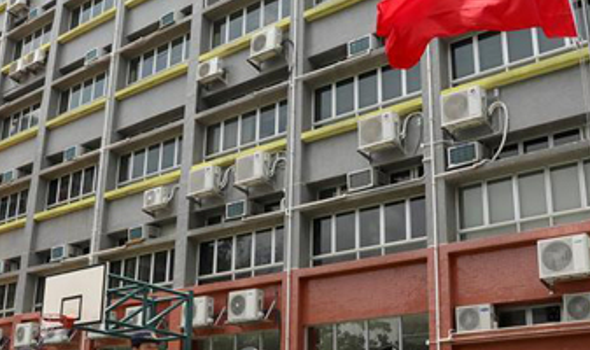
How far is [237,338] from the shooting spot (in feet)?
65.8

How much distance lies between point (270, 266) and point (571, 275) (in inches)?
333

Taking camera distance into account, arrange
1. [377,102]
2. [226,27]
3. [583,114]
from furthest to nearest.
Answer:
[226,27] → [377,102] → [583,114]

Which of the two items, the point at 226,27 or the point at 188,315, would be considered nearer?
the point at 188,315

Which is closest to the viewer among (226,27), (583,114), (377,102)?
(583,114)

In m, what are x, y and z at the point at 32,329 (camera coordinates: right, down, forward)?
(-9.05, 5.33, 24.21)

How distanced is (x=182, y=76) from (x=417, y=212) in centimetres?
1053

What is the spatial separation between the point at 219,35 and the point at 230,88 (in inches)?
100

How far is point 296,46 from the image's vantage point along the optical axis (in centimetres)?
2109

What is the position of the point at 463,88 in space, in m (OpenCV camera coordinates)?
(3.79, -1.94, 16.87)

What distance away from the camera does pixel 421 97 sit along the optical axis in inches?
718

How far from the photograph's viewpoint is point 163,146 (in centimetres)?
2438

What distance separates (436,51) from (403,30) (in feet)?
28.3

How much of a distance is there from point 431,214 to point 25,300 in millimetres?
16223

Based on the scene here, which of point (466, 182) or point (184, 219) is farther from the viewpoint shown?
point (184, 219)

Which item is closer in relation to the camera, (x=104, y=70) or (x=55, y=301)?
(x=55, y=301)

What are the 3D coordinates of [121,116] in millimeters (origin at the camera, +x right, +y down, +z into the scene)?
(-6241, -2094, 26012)

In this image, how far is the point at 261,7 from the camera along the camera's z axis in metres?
23.4

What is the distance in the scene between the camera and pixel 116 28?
90.1 feet

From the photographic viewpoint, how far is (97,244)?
24082mm

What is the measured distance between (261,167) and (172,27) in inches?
313

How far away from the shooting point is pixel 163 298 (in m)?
20.0

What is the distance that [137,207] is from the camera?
77.8ft
